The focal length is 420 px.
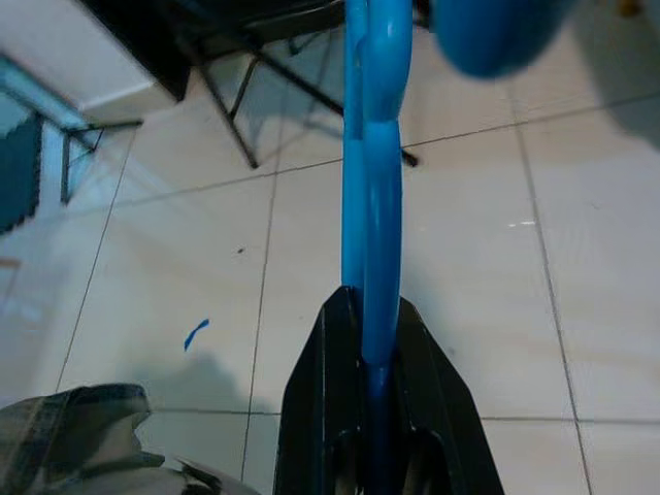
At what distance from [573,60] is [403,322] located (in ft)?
3.440

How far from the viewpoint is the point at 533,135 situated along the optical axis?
85.6 cm

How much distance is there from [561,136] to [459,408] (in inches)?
36.40

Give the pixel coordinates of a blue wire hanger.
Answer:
(373, 155)

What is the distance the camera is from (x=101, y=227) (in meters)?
1.211

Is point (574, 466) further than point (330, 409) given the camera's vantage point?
Yes

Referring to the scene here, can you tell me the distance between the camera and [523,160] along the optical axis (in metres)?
0.840

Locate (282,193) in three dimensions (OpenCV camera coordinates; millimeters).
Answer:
(-116, -119, 1008)

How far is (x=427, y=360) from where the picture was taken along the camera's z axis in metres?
0.073

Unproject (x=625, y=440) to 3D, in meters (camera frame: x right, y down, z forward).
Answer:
(0.429, 0.288, 0.609)

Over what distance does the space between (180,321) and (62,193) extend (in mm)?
731

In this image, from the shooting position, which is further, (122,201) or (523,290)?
(122,201)

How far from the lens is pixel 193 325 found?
94.4cm

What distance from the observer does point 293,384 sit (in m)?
0.074

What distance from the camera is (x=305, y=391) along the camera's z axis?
0.069 meters

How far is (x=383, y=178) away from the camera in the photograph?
0.066 metres

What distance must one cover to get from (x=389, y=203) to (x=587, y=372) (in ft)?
2.433

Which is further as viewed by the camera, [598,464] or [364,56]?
[598,464]
